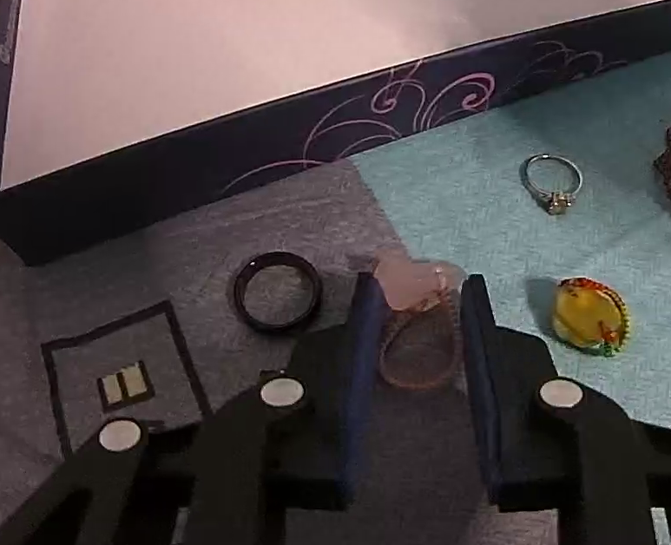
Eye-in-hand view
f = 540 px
[request] Estimate how far the point at x=351, y=390 lies from the point at x=424, y=365 in the physical scene.
[reply] approximately 4.1 cm
[request] distance from camera to the point at x=351, y=390?
[reply] approximately 8.8 cm
[request] Could you estimate how far the point at x=503, y=10 is from the camera?
[reply] approximately 18.4 cm
[request] Say the depth of the point at x=389, y=265.
[reply] approximately 12.8 cm
[request] Is the point at x=424, y=365 more than 30 cm from where the picture was taken?
[reply] no
[request] Tell me how far into the scene the point at x=167, y=271 sits, measured from the camera.
[reply] approximately 14.0 cm
[request] What's the distance to the point at x=373, y=421 from the camera position?
[reply] approximately 12.1 cm
[request] Can you tell how far the point at x=348, y=279 is from the camera?
[reply] approximately 13.7 cm
